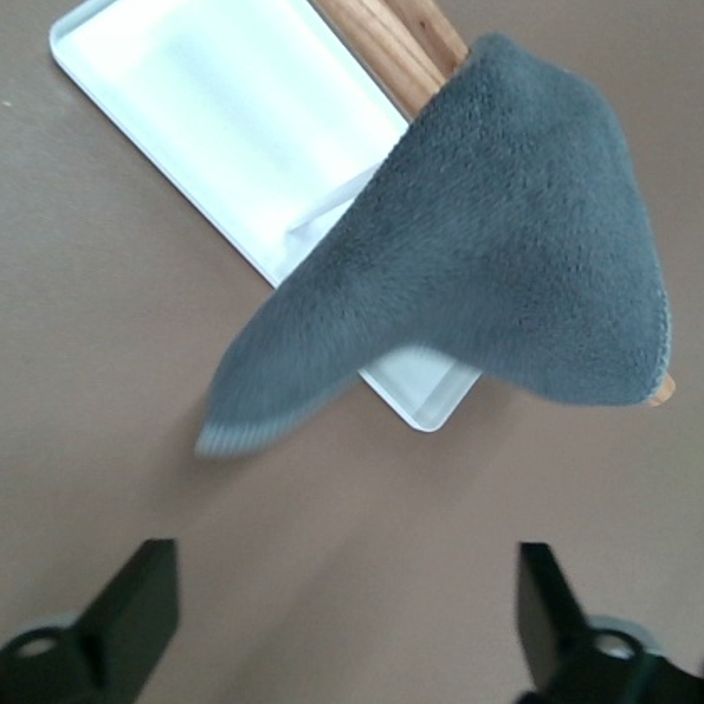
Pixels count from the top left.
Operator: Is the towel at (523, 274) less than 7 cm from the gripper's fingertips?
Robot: no
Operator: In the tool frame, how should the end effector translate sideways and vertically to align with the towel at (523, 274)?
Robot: right by 5.0 cm; up by 7.1 cm
